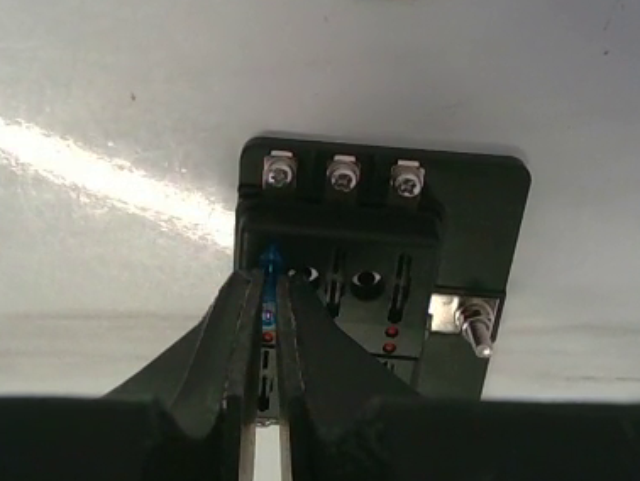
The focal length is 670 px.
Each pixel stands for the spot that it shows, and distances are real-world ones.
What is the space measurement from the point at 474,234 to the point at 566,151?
0.030m

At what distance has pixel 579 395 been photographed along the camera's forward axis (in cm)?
20.1

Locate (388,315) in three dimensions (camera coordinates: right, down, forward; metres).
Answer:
(0.016, 0.018, 0.164)

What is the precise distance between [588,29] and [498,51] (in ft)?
0.066

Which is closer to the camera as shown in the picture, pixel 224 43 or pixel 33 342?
pixel 224 43

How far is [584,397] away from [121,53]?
161 millimetres

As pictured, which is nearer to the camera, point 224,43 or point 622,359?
point 224,43

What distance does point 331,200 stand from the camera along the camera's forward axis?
162mm

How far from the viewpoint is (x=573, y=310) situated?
18.7 centimetres

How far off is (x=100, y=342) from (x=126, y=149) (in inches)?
2.42

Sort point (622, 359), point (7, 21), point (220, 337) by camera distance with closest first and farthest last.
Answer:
1. point (220, 337)
2. point (7, 21)
3. point (622, 359)

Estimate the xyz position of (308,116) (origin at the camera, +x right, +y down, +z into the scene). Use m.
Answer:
(-0.003, -0.030, 0.160)

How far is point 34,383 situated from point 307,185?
0.108m

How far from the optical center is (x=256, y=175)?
16.3 centimetres

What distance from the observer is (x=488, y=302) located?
0.580ft

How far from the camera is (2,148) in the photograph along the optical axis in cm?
16.4

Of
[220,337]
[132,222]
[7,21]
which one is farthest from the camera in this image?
[132,222]

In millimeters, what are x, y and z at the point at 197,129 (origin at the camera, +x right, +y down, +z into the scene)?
(-30, -27, 162)

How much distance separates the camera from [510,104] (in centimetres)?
15.9

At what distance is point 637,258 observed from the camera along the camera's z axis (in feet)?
0.588

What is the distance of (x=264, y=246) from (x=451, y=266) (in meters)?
0.049

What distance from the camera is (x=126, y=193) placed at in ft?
0.557

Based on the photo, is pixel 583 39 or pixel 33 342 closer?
pixel 583 39
